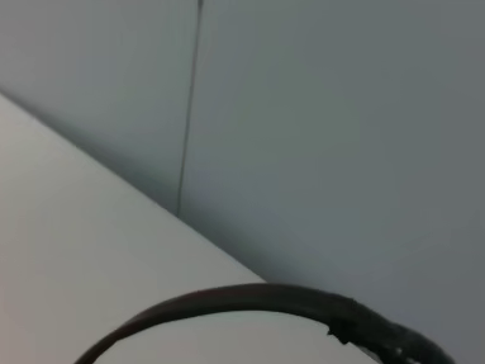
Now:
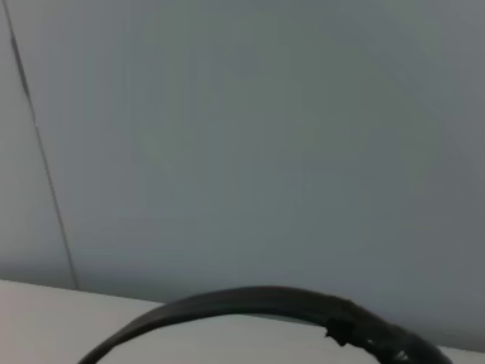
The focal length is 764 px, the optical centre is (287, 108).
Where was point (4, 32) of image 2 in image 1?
out of view
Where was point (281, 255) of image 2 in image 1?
[400, 287]
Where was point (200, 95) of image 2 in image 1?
[381, 87]
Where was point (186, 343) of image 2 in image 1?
[269, 332]
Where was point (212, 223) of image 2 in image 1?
[338, 219]
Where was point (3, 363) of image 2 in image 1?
[86, 269]
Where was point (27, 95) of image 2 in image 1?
[199, 6]
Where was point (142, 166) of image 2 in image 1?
[288, 129]
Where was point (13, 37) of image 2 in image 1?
out of view
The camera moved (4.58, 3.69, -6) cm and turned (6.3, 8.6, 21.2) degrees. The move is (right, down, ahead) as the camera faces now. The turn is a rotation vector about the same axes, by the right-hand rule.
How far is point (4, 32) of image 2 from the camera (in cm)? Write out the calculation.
Same point in image 1: out of view, so can't triangulate
Depth by eye ≈ 56.9 cm
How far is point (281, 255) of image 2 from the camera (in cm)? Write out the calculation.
Same point in image 1: (400, 287)
Lens distortion: small
Without the rotation = (400, 287) rotated by (-6.3, -8.6, -21.2) degrees = (362, 339)
Disparity in y = 339 − 255 = 84 px
Pixels from centre = 339 − 108 = 231 px
Depth = (focal length × move down − pixels from centre × move ahead) / disparity = (764 × 3.69 − 231 × (-6)) / 84 = (2819.16 − (-1386)) / 84 = 4205.16 / 84 = 50.1 cm
